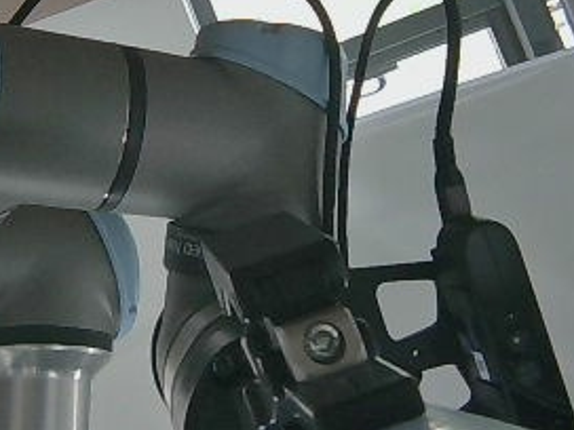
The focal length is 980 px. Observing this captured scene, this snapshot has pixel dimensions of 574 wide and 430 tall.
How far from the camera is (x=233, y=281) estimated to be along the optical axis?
1.047 ft

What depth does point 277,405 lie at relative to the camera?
0.329 metres

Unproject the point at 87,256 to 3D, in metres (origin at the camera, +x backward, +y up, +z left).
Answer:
(-0.664, -0.028, 0.136)

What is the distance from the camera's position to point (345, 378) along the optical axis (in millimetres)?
295

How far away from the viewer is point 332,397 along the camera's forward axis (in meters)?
0.288

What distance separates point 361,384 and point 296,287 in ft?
0.136

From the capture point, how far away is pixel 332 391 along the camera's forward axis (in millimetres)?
290

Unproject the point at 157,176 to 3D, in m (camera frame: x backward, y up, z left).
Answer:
(-0.444, 0.018, 0.059)

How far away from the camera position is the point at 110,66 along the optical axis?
43.1 centimetres

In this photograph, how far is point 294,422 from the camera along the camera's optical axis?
31.8cm

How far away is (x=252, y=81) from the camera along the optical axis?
0.472 m

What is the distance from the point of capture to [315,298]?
31.4 cm

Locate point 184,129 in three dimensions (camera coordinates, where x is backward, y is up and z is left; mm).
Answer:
(-443, 39, 46)

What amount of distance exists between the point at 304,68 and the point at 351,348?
21.5cm
